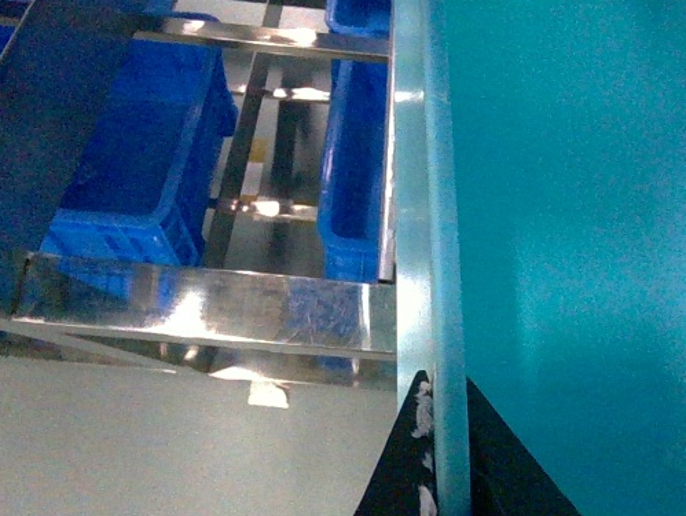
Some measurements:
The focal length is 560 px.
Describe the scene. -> The camera looks down at a smooth teal surface with a pale rounded edge on the right. To the left, blue plastic bins sit by a shiny metal frame above a pale grey floor. A black, tapered part with worn pale patches reaches in from the bottom.
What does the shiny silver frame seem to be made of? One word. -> Metal
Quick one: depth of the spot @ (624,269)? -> 18.5 cm
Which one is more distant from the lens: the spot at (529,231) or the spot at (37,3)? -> the spot at (37,3)
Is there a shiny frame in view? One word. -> Yes
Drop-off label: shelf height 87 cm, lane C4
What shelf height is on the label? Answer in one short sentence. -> The shelf height is 87 cm.
